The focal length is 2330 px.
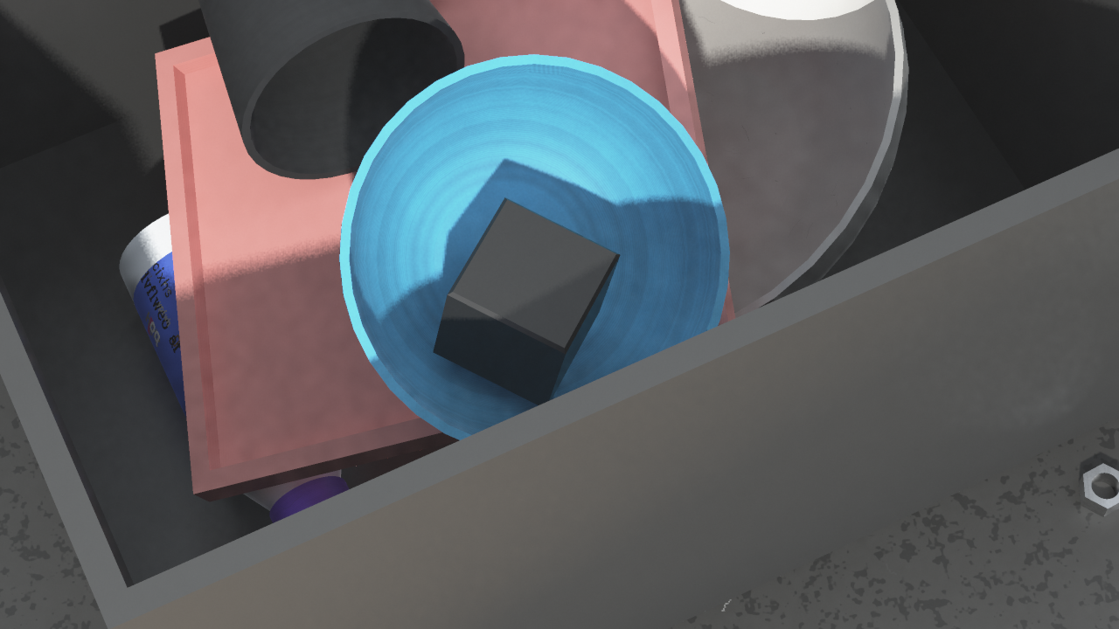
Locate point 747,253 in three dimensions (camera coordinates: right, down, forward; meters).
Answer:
(0.070, -0.022, 0.861)

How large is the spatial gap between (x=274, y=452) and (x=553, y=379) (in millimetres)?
132

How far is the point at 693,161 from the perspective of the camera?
752 millimetres

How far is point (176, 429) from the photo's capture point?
887 millimetres

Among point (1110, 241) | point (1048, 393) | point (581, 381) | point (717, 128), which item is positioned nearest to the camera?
point (1110, 241)

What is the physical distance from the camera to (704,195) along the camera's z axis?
0.756 meters

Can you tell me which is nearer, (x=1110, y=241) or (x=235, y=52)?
(x=1110, y=241)

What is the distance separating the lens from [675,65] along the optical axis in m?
0.801

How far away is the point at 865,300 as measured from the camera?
67.4 centimetres

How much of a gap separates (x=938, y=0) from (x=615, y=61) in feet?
0.598

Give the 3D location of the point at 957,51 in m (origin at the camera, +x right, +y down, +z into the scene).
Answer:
(0.161, -0.106, 0.941)

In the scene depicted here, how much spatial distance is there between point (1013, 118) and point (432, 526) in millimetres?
359

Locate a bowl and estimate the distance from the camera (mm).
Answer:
(550, 167), 782 mm

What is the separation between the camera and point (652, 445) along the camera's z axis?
0.693m

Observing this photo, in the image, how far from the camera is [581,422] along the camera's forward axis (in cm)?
65.2

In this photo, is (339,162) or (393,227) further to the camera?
(339,162)

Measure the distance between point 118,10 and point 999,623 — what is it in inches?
15.88

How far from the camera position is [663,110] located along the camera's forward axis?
748mm
